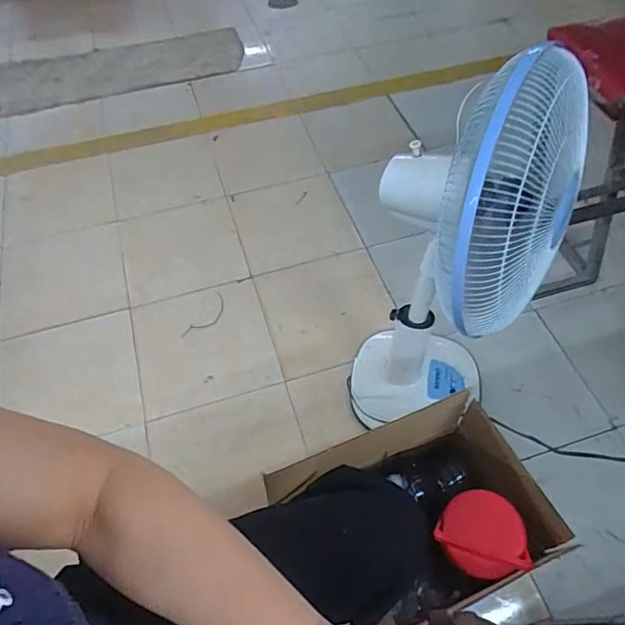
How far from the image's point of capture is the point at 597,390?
1364 millimetres

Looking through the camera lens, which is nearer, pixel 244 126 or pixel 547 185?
pixel 547 185

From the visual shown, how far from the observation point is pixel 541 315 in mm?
1480

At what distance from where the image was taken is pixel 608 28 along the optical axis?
1.014 m

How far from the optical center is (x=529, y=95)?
0.595m

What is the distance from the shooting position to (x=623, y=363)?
139.4 cm

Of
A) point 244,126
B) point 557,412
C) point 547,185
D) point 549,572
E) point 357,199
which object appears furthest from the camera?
point 244,126

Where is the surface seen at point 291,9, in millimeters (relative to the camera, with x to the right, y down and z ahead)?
(-100, -1444, 2383)

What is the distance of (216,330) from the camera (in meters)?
1.522

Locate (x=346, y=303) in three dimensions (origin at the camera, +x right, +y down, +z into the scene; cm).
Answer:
(10.4, -2.8, 153.4)

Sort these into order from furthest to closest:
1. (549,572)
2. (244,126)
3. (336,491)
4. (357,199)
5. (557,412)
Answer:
1. (244,126)
2. (357,199)
3. (557,412)
4. (549,572)
5. (336,491)

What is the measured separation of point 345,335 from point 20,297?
1.033 meters

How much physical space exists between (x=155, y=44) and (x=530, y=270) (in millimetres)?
2195

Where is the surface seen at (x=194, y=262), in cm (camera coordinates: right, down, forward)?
(-39.8, -16.9, 168.0)

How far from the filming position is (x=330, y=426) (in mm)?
1335

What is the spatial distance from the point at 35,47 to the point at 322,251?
1755 mm

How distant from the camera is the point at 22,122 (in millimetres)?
2021

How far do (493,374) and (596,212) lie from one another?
1.628 feet

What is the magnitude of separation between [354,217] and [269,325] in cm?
52.7

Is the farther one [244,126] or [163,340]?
[244,126]

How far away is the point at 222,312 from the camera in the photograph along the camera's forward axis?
155.6 cm

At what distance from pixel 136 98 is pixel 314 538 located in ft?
6.837

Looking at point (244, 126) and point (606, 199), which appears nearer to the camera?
point (606, 199)
